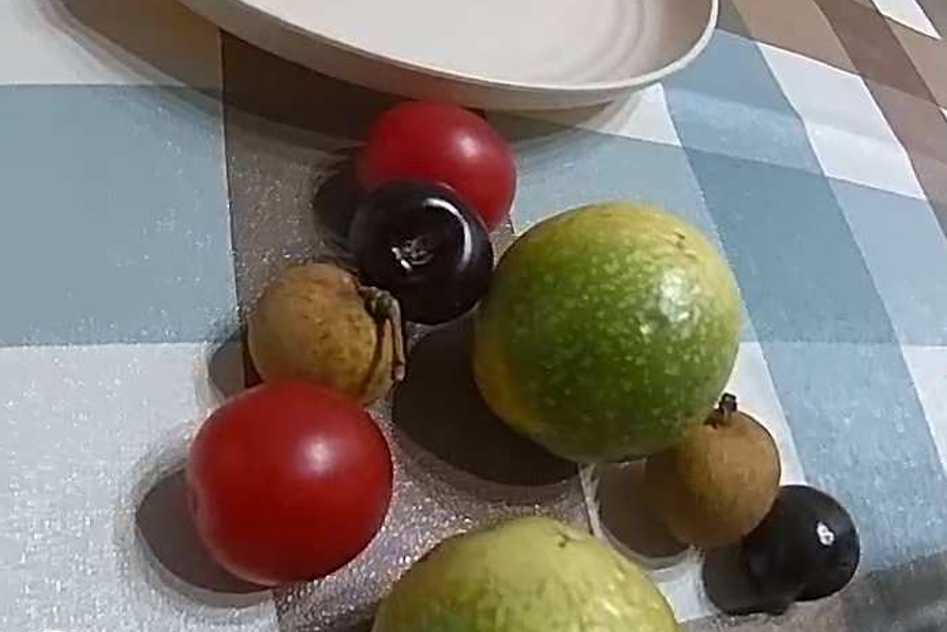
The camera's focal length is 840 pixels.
The width across the red tomato @ column 291, row 472 works out to 3.6 centimetres.
